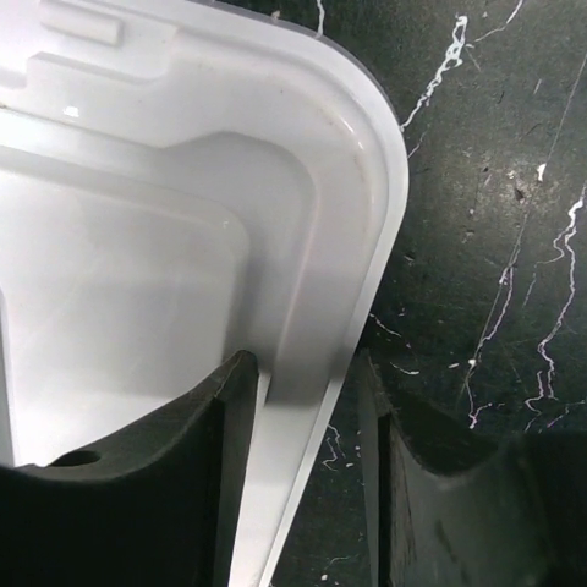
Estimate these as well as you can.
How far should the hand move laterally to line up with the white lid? 0.034 m left.
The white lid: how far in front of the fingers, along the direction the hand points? 0.020 m.
